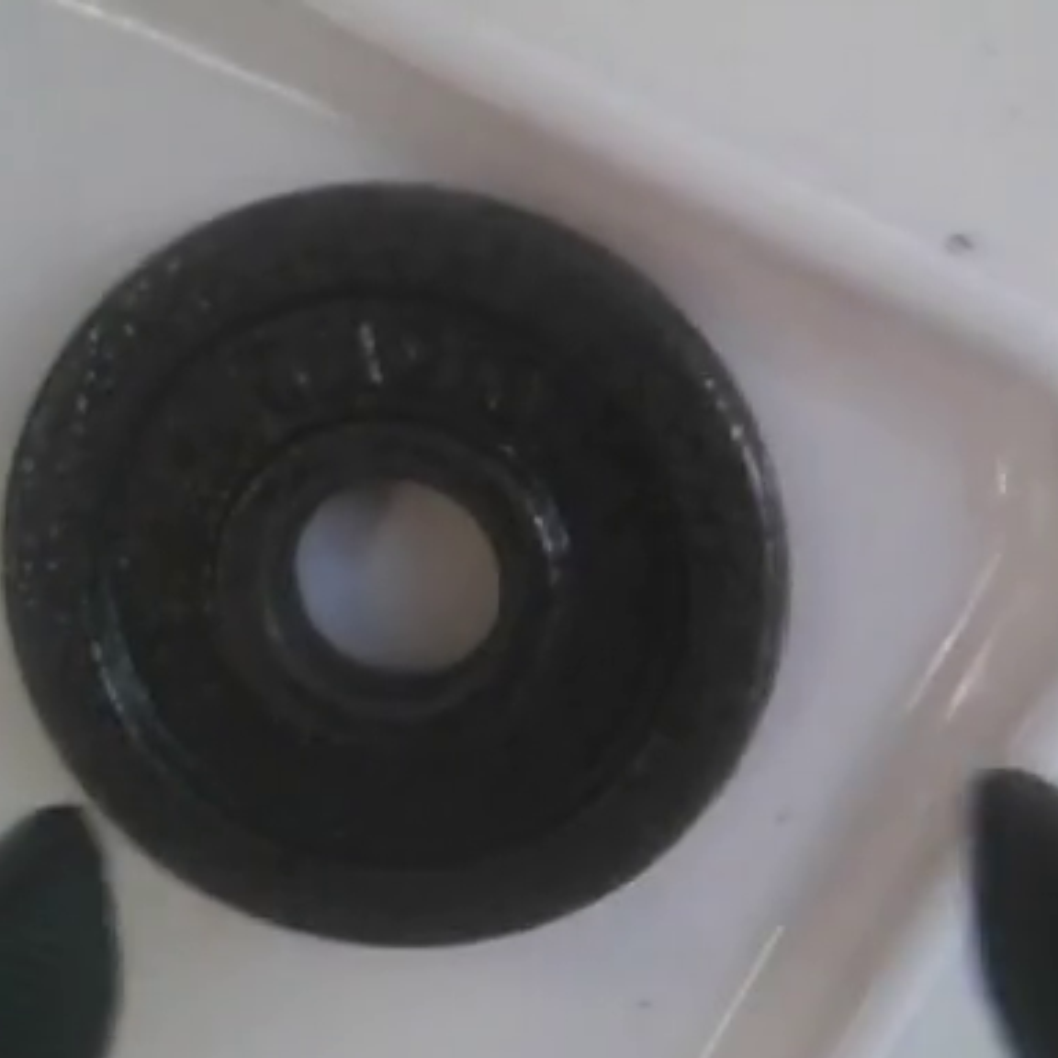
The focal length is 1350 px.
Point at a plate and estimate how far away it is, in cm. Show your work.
Pixel: (604, 414)
Opposite edges: (4, 566), (786, 566)
Size in the image = 786 − 4 = 782 px
True size ≈ 9.1 cm
Depth = focal length × true size / size in the image = 1350 × 9.1 / 782 = 15.7 cm
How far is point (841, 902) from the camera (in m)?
0.163
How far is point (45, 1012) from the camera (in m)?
0.109
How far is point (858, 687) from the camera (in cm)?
16.0
